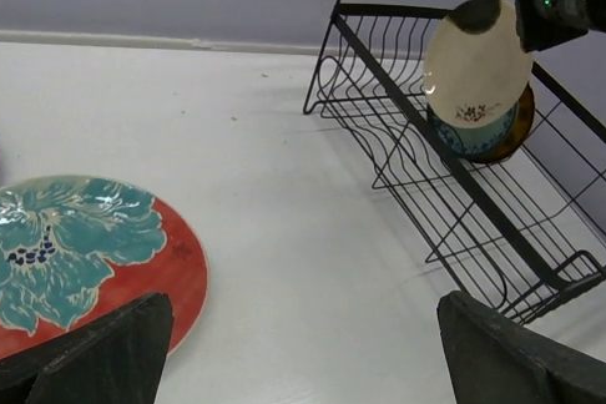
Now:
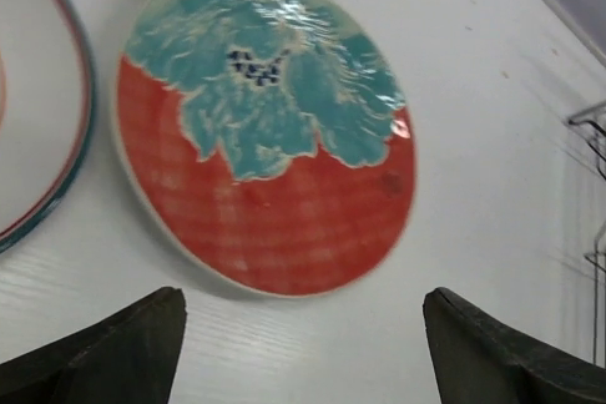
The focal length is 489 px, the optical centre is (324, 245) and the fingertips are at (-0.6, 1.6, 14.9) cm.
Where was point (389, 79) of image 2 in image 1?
[133, 190]
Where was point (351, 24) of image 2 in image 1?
[80, 179]
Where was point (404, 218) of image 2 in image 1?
[204, 264]
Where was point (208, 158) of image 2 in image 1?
[36, 330]
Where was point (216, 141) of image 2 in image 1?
[34, 316]
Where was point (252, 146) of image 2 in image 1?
[63, 300]
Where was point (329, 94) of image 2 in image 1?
[99, 229]
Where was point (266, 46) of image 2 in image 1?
[31, 235]
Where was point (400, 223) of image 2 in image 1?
[203, 269]
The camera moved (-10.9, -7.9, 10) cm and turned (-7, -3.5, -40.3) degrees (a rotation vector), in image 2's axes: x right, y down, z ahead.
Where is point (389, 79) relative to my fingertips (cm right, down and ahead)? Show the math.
Same point in image 1: (133, 190)
Lens distortion: small
Without the rotation = (133, 190) rotated by (7, 3.5, 40.3) degrees = (260, 31)
Parallax in x = 260 - 389 = -129 px
Pixels from centre = 260 - 324 = -64 px
Depth = (focal length * move right - pixels from centre * move ahead) / parallax = (489 * (-10.9) - (-64) * 10) / (-129) = (-5330.1 - (-640)) / (-129) = -4690.1 / (-129) = 36.4 cm
Right of the camera = (x - centre x) * depth / focal length = (389 - 324) * 36.4 / 489 = 4.8 cm
Down from the camera = (y - centre y) * depth / focal length = (79 - 245) * 36.4 / 489 = -12.4 cm
From the fingertips = (right, down, depth) - fingertips = (4.8, -12.4, 36.4) - (-0.6, 1.6, 14.9) = (5.4, -14.0, 21.5) cm
Would closing now pinch that exact spot? no
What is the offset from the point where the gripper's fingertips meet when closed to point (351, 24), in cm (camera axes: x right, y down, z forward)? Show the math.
Same point in image 1: (80, 179)
Lens distortion: small
Without the rotation = (80, 179) rotated by (7, 3.5, 40.3) degrees = (226, -13)
Parallax in x = 226 - 351 = -125 px
Pixels from centre = 226 - 324 = -98 px
Depth = (focal length * move right - pixels from centre * move ahead) / parallax = (489 * (-10.9) - (-98) * 10) / (-125) = (-5330.1 - (-980)) / (-125) = -4350.1 / (-125) = 34.8 cm
Right of the camera = (x - centre x) * depth / focal length = (351 - 324) * 34.8 / 489 = 1.9 cm
Down from the camera = (y - centre y) * depth / focal length = (24 - 245) * 34.8 / 489 = -15.7 cm
From the fingertips = (right, down, depth) - fingertips = (1.9, -15.7, 34.8) - (-0.6, 1.6, 14.9) = (2.5, -17.3, 19.9) cm
Would closing now pinch that exact spot? no
